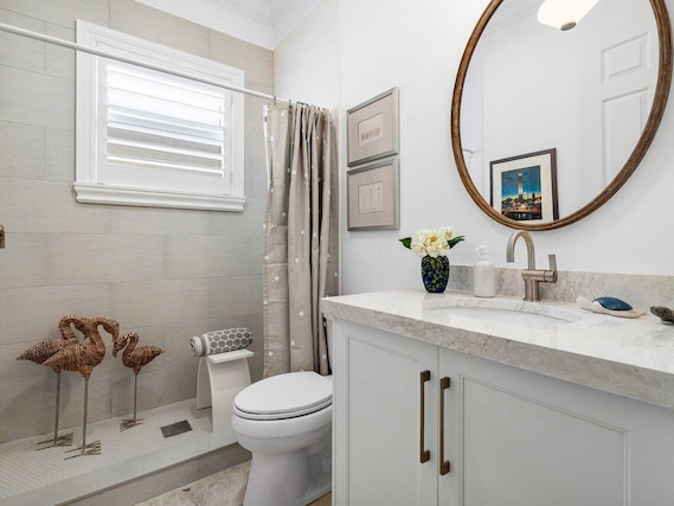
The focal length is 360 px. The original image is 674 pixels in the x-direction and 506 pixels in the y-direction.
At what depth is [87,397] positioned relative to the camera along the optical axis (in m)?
1.93

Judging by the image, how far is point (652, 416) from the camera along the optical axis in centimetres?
54

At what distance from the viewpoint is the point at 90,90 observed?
2057 millimetres

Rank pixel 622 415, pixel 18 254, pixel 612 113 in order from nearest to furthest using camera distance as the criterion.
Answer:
pixel 622 415, pixel 612 113, pixel 18 254

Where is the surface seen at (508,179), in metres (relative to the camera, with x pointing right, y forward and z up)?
(0.62, 1.29, 0.27)

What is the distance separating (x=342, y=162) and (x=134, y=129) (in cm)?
128

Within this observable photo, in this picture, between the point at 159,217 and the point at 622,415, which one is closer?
the point at 622,415

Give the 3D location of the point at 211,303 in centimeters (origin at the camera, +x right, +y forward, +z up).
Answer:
(-85, 244, -34)

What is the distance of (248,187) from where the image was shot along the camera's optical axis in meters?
2.59

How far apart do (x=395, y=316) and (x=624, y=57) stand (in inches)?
38.9

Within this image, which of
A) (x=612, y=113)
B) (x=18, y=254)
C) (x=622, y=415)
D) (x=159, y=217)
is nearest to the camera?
(x=622, y=415)

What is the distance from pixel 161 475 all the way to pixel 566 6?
2418 millimetres

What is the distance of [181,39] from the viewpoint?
7.73 feet

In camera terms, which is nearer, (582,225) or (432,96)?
(582,225)

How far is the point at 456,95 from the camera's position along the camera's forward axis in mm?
1443

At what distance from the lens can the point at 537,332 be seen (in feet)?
2.44

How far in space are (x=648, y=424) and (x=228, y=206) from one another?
2.36m

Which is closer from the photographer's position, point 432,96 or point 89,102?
point 432,96

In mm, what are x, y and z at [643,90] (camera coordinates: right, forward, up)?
(837, 971, 443)

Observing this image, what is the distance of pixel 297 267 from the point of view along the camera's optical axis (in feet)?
6.26

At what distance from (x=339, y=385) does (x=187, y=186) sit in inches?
68.9

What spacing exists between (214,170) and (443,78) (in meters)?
1.59

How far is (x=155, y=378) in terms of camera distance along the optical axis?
2249mm
